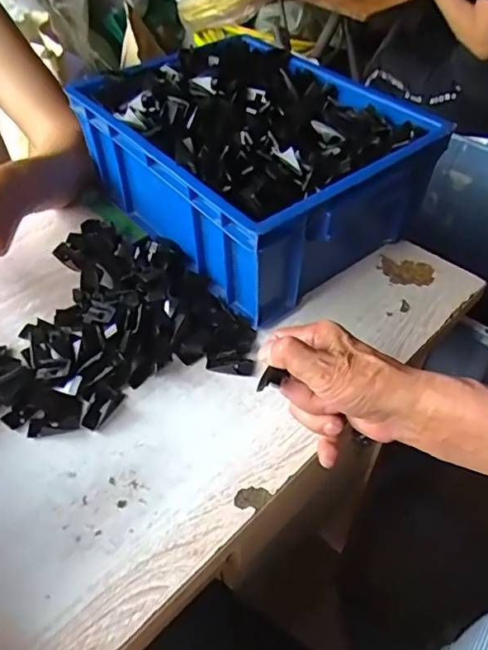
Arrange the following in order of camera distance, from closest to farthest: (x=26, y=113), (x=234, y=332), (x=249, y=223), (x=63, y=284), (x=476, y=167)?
(x=249, y=223)
(x=234, y=332)
(x=63, y=284)
(x=26, y=113)
(x=476, y=167)

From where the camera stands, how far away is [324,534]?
109.1 cm

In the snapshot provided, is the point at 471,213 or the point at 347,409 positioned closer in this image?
the point at 347,409

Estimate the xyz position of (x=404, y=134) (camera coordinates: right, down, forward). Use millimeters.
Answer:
(156, -186, 505)

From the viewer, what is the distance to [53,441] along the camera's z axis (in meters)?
0.423

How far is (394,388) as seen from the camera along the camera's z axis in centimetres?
35.9

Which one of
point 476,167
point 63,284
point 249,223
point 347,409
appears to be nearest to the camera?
point 347,409

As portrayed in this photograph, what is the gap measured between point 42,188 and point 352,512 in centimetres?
86.4

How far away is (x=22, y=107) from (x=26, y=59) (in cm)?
5.8

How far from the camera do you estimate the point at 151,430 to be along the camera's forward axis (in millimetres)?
432

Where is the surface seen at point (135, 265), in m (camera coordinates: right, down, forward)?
(-0.108, -0.059, 0.517)

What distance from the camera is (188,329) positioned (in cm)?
48.0

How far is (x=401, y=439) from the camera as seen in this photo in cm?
38.2

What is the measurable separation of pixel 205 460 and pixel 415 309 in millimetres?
260

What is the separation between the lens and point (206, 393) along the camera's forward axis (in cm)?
45.5

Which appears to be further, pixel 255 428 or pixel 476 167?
pixel 476 167

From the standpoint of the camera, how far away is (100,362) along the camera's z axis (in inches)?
17.56

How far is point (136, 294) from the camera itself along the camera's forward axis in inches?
19.53

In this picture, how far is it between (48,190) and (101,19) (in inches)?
72.15

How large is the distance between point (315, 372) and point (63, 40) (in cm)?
182.5

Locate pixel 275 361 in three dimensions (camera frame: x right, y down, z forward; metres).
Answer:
(0.023, 0.027, 0.380)

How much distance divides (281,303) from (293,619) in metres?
0.843

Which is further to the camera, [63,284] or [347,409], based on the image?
[63,284]
